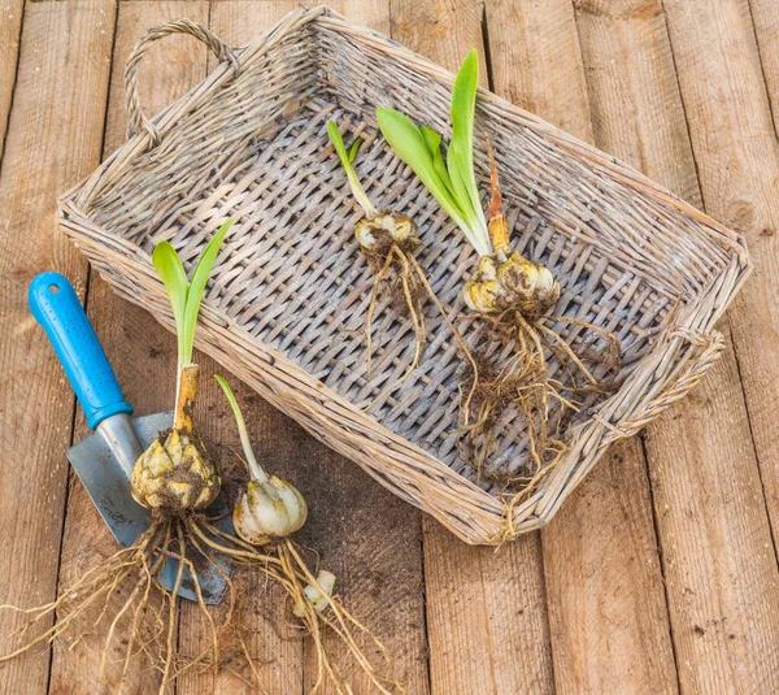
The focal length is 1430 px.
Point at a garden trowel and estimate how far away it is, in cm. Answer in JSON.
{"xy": [114, 431], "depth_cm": 107.7}
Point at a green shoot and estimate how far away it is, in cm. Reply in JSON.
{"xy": [457, 163], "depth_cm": 111.8}
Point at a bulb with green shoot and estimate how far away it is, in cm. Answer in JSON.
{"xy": [501, 289], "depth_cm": 106.7}
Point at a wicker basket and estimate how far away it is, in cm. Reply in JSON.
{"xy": [330, 283], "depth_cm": 116.1}
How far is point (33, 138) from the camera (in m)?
1.241
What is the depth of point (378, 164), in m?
1.206
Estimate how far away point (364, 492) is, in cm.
110.2
